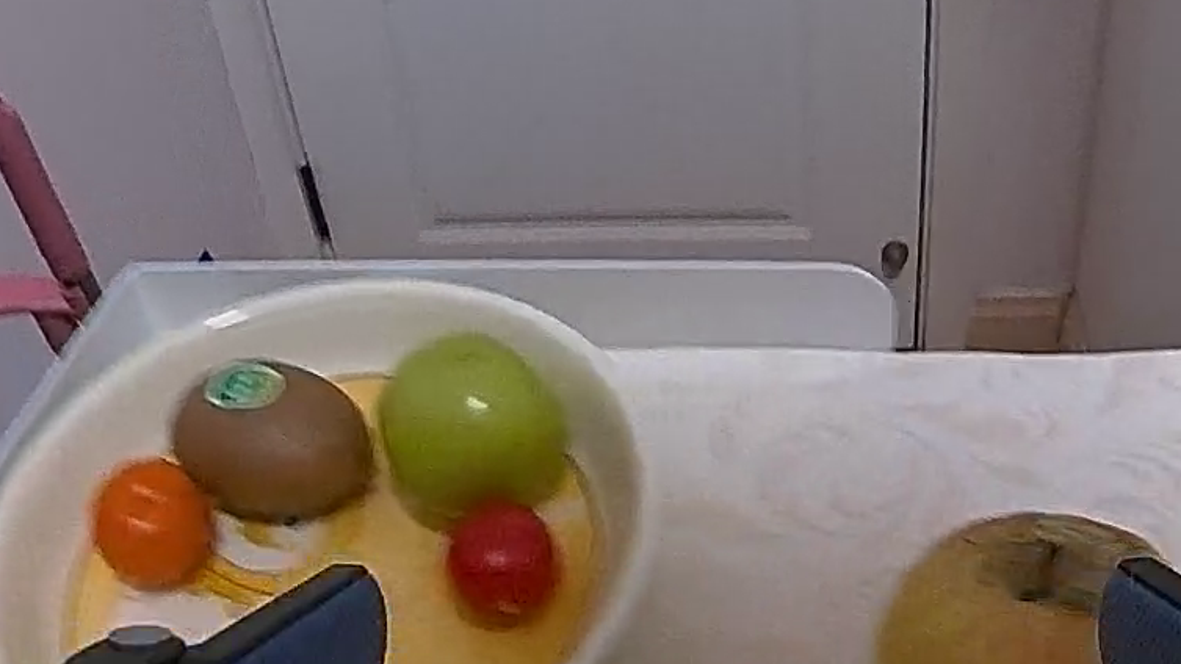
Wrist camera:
Set the gripper width for the red cherry tomato seen at (502, 556): how wide is it?
A. 0.057m
B. 0.028m

B. 0.028m

For the green apple seen at (465, 415), is its width over 0.03m?
A. Yes
B. No

A. Yes

What is the direct line distance between the red cherry tomato seen at (502, 556) and the bowl seen at (353, 323)?
A. 0.122m
B. 0.069m

A. 0.122m

Camera-to-red cherry tomato seen at (502, 556) range?
A. 0.110m
B. 0.068m
C. 0.177m
D. 0.286m

D. 0.286m

farther from camera: the green apple seen at (465, 415) or the bowl?
A. the green apple
B. the bowl

B. the bowl

